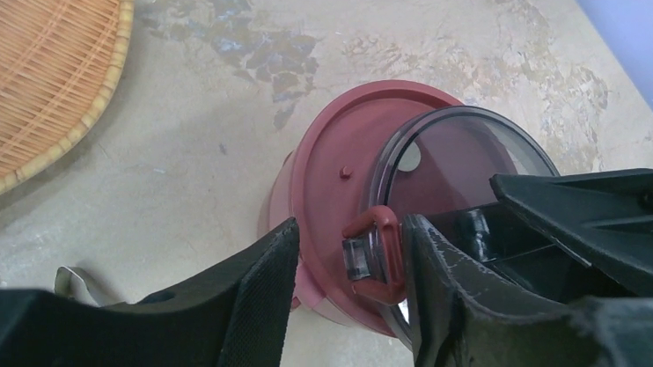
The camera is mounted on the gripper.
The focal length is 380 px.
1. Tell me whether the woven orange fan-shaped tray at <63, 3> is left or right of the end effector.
left
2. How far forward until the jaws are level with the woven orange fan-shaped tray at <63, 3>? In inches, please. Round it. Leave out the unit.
8
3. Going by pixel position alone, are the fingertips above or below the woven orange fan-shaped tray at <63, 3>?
below
